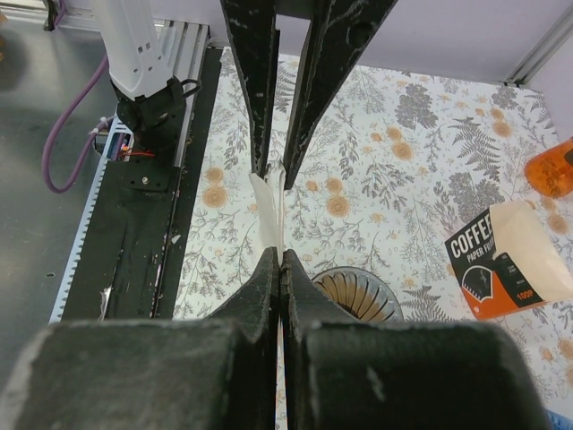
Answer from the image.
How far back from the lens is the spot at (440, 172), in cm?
64.3
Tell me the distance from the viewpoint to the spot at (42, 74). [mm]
628
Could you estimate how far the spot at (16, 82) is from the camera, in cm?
61.3
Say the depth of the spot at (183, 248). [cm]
52.5
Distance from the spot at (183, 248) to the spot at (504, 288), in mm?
448
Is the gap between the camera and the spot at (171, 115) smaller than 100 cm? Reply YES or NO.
YES.
